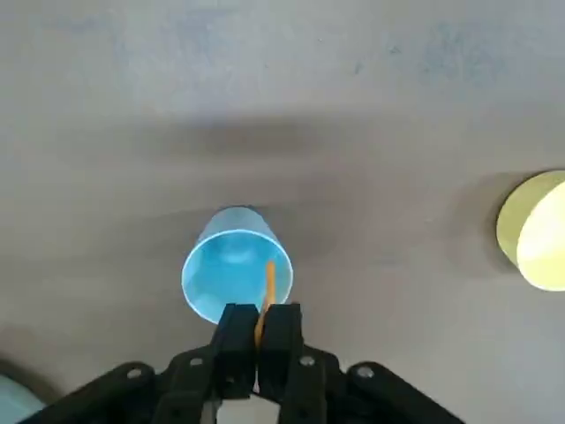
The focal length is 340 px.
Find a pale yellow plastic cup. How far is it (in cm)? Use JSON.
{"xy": [538, 253], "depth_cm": 35.0}
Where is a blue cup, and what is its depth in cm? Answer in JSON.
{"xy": [224, 269], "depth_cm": 30.7}
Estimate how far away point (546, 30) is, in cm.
28.3
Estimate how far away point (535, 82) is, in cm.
29.7
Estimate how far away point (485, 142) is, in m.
0.31
